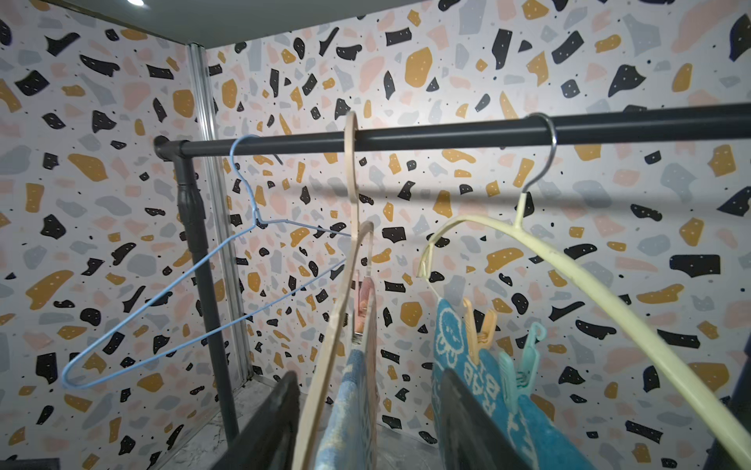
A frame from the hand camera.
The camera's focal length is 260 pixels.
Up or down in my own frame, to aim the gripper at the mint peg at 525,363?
Down
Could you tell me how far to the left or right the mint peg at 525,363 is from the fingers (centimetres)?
Right: 13.0 cm
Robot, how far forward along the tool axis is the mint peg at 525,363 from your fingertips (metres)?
0.092 m
